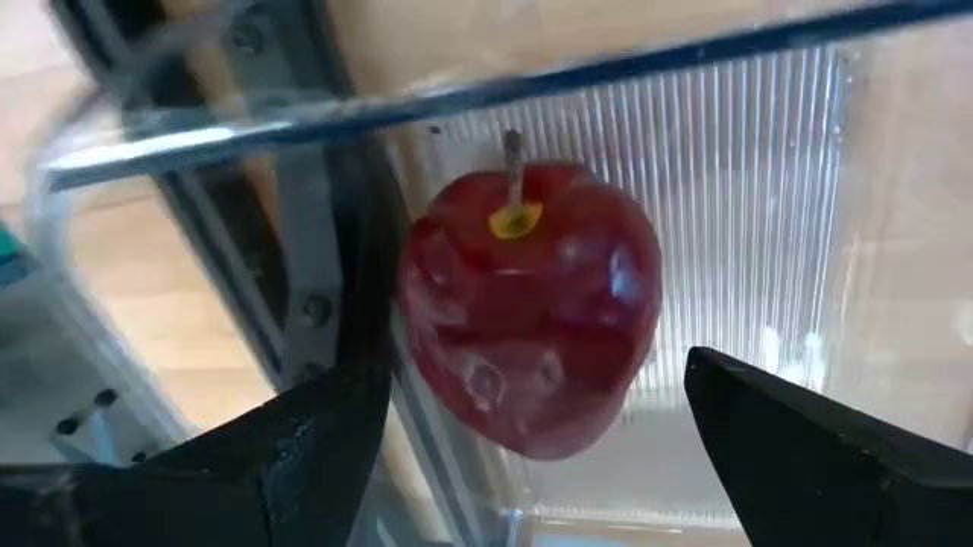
<question>How wide is the red fruit where the fingers would close on it? [centimetres]</question>
<answer>6.6 cm, roughly.</answer>
<question>How far away does the red fruit sit from the point where this was shot? [centimetres]</question>
<answer>The camera is 11.4 cm from the red fruit.</answer>
